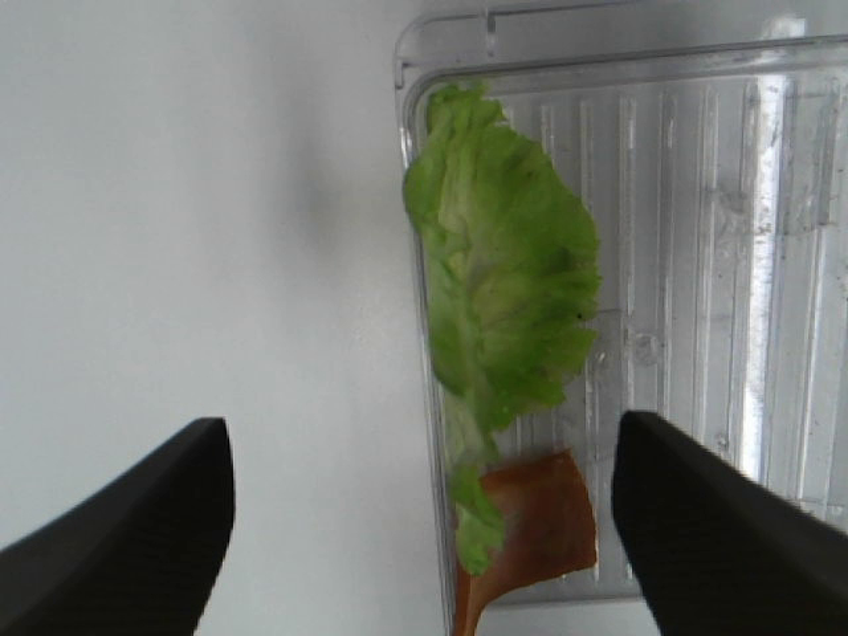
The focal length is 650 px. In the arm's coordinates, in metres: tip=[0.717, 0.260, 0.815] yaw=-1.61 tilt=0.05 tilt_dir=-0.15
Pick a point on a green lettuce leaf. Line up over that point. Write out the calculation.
Green lettuce leaf: pixel (497, 278)
Where the gripper would land: (415, 308)
Offset right in the picture ≈ 0.022 m
Offset up in the picture ≈ 0.014 m
Picture right, in the arm's axes = (cos(yaw), sin(yaw)) = (cos(-1.61), sin(-1.61)) = (-0.039, -0.999)
Picture up, in the arm's axes = (-sin(yaw), cos(yaw)) = (0.999, -0.039)
Move = offset right × picture right + offset up × picture up = 0.022 × (-0.039, -0.999) + 0.014 × (0.999, -0.039) = (0.013, -0.023) m
Goal = tip + move = (0.717, 0.260) + (0.013, -0.023) = (0.730, 0.237) m
Length of the move = √(0.013² + (-0.023)²) = 0.026 m
Lined up to begin with (within 0.02 m)? 0.026 ≥ 0.02, so no
